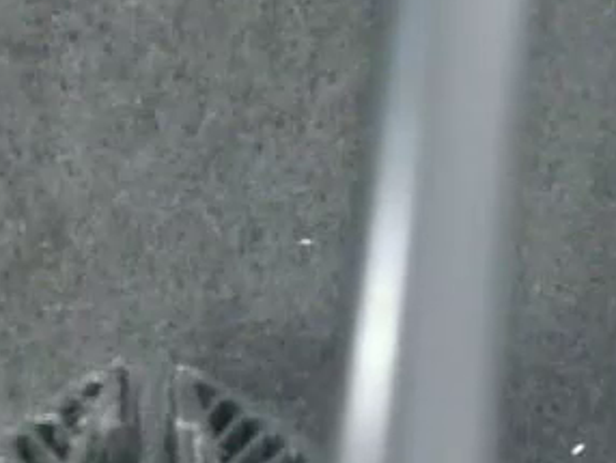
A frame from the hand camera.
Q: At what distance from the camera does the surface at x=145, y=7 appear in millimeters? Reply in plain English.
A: It's roughly 137 millimetres from the lens.
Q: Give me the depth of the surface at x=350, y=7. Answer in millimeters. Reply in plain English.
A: Estimated at 140 millimetres.
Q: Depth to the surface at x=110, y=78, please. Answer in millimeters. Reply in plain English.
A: That's 135 millimetres.
